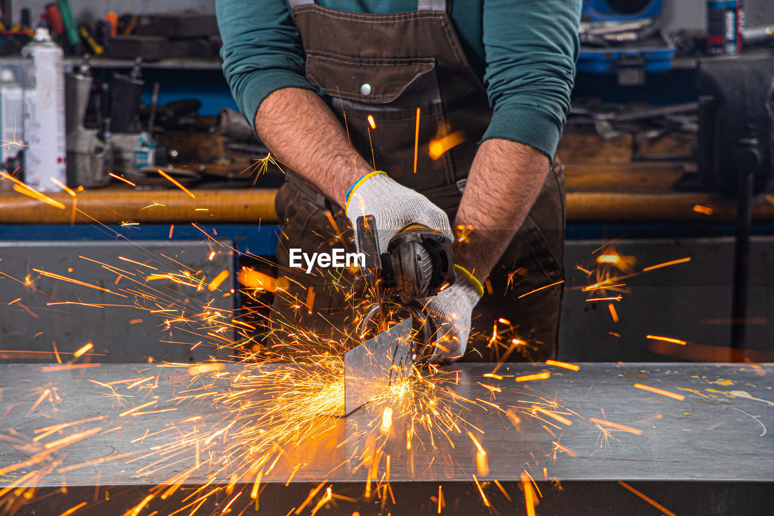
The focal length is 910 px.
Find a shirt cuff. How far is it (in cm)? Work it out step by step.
Position in the image: (525, 127)
Opposite edges: (491, 119), (561, 135)
Size in pixels = √((561 − 491)² + (135 − 119)²) = 72 px
Actual size ≈ 8.6 cm
Distance from the camera = focal length × actual size ÷ size in pixels = 910 × 8.6 ÷ 72 = 108.7 cm
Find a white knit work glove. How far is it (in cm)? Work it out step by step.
Position in the image: (392, 207)
Opposite edges: (347, 195), (450, 225)
Size in pixels = √((450 − 347)² + (225 − 195)²) = 107 px
Actual size ≈ 12.5 cm
Distance from the camera = focal length × actual size ÷ size in pixels = 910 × 12.5 ÷ 107 = 106.3 cm
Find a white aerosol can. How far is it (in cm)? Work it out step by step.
Position in the image: (43, 112)
Opposite edges: (42, 27), (45, 190)
Size in pixels = √((45 − 42)² + (190 − 27)²) = 163 px
Actual size ≈ 26.9 cm
Distance from the camera = focal length × actual size ÷ size in pixels = 910 × 26.9 ÷ 163 = 150.2 cm
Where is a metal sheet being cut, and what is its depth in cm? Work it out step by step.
Position in the image: (376, 364)
Opposite edges: (343, 414), (412, 319)
Size in pixels = √((412 − 343)² + (414 − 319)²) = 117 px
Actual size ≈ 12.1 cm
Distance from the camera = focal length × actual size ÷ size in pixels = 910 × 12.1 ÷ 117 = 94.1 cm
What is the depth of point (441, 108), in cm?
120.1
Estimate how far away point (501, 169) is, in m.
1.107
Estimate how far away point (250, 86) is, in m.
1.183
